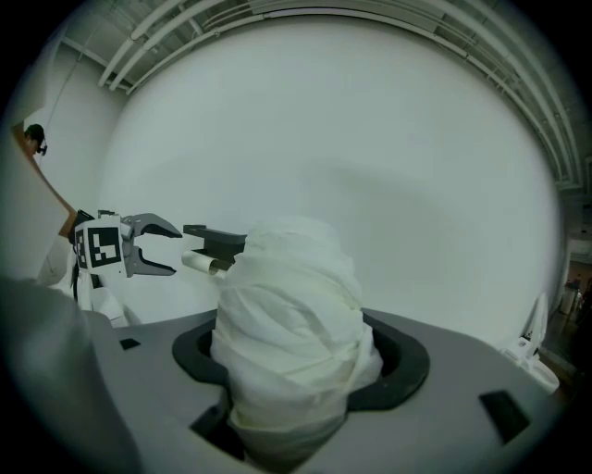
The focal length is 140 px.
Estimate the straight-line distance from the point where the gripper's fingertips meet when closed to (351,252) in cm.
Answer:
27.7

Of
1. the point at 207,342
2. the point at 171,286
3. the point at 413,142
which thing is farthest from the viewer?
the point at 171,286

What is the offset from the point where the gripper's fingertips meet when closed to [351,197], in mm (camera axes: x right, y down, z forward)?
(146, -152, 227)

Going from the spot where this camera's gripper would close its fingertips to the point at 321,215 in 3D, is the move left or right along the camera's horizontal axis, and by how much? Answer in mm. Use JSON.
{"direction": "right", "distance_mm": 68}

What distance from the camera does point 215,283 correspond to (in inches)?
16.12

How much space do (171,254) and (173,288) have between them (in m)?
0.147

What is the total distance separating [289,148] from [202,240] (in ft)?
1.294

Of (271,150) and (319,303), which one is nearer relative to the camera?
(319,303)

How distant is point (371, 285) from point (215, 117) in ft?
2.475

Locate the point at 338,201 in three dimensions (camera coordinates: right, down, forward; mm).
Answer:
(103, -89, 339)

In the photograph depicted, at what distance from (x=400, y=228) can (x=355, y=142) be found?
26.1cm

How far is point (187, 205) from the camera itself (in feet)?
1.332

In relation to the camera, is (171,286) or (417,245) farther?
(171,286)

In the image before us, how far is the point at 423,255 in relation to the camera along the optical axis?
1.032 ft

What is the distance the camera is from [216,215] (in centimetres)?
38.8

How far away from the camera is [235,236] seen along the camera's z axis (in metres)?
0.297

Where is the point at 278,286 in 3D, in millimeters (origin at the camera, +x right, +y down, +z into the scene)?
(-9, 25, 67)

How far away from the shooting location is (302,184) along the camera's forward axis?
13.71 inches

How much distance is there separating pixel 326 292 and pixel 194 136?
0.656m

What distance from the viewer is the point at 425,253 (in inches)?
12.34

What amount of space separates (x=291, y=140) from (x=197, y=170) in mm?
332

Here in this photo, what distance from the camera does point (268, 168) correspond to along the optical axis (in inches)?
14.07

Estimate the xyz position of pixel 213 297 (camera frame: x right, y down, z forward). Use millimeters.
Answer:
(-288, 209, 416)

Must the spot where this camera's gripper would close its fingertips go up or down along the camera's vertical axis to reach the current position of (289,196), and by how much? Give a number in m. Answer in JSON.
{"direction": "up", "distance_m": 0.157}

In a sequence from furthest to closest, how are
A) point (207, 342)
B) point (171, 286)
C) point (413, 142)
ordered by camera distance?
point (171, 286)
point (413, 142)
point (207, 342)

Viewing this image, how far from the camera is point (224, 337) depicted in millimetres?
60

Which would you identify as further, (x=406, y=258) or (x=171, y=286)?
(x=171, y=286)
